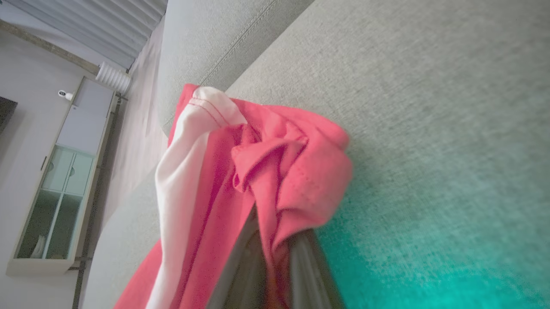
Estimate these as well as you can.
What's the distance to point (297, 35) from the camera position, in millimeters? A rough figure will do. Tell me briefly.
162mm.
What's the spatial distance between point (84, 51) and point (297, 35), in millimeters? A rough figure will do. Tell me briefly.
Roughly 4080mm in a straight line.
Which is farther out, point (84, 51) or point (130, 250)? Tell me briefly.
Point (84, 51) lies farther out.
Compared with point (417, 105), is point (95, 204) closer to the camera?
No
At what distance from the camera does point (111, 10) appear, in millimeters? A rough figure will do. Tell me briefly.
That's 2659mm.
